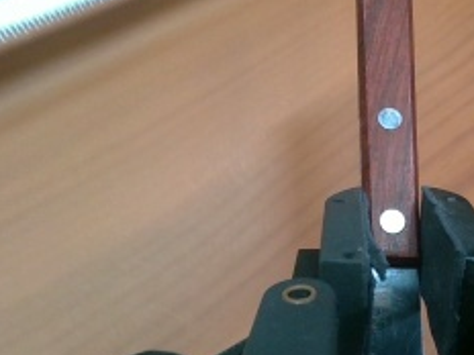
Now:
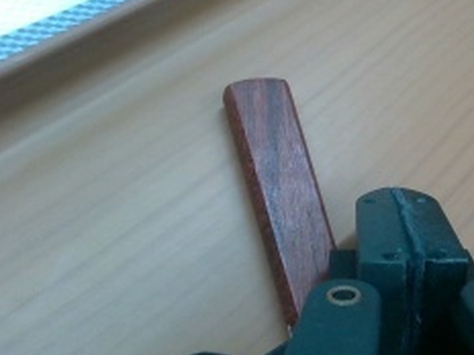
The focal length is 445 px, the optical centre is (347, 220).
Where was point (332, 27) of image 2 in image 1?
[259, 26]
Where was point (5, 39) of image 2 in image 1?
[13, 26]
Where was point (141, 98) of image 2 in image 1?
[110, 69]
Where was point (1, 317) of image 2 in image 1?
[4, 203]
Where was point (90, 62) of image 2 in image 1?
[74, 42]
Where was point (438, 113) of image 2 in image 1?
[338, 91]
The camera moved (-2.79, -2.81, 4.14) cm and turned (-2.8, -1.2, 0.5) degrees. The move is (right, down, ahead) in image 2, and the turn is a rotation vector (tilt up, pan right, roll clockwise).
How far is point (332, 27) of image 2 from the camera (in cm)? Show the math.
In image 1: (259, 26)
Lens distortion: small
Corrected for the turn = (259, 26) rotated by (2.8, 1.2, -0.5) degrees = (265, 1)
Parallax in x = 265 - 332 = -67 px
Pixels from centre = 265 - 347 = -82 px
Depth = (focal length × move right - pixels from centre × move ahead) / parallax = (445 × (-2.79) - (-82) × 4.14) / (-67) = (-1241.55 - (-339.48)) / (-67) = -902.07 / (-67) = 13.5 cm
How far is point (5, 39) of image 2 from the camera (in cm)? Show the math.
In image 1: (13, 26)
Lens distortion: small
Corrected for the turn = (13, 26) rotated by (2.8, 1.2, -0.5) degrees = (18, 6)
Parallax in y = 6 - 39 = -33 px
Pixels from centre = 6 - 220 = -214 px
Depth = (focal length × move down - pixels from centre × move ahead) / parallax = (445 × (-2.81) - (-214) × 4.14) / (-33) = (-1250.45 - (-885.96)) / (-33) = -364.49 / (-33) = 11.0 cm
